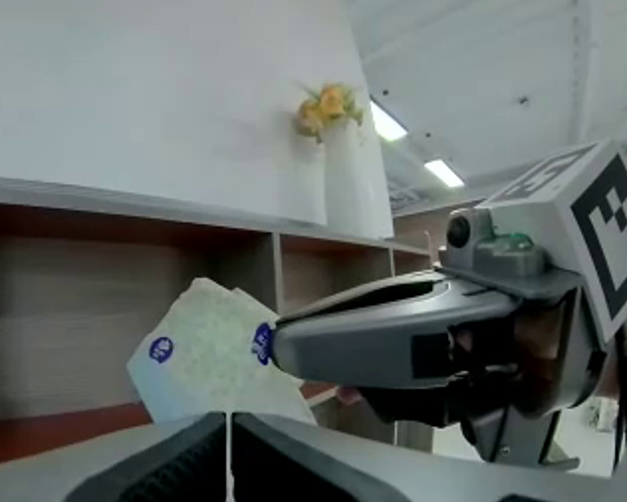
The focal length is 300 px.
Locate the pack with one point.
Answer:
(209, 356)

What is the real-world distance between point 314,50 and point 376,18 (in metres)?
1.481

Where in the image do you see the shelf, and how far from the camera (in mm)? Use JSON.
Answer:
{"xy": [88, 340], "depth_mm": 264}

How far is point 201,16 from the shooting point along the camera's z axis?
0.485m

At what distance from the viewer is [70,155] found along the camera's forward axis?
0.907ft

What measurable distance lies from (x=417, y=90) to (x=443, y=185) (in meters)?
2.931

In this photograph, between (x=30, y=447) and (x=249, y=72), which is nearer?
(x=30, y=447)

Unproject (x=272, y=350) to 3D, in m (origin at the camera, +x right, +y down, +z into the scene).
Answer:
(-0.018, 0.048, 0.140)

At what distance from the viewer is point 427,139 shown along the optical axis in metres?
3.694

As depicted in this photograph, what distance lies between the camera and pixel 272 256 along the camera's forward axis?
0.338 m

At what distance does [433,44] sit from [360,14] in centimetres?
67.7

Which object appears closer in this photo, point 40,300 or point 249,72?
point 40,300

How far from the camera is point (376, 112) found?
2.221 metres

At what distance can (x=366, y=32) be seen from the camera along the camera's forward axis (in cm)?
193.8

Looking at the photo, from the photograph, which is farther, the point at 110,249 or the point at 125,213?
the point at 110,249

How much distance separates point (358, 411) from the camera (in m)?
0.588

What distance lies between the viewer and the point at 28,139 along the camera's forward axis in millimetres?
236

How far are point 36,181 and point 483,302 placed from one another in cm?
40.5

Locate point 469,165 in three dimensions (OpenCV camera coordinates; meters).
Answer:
(2.415, -1.288, 4.566)
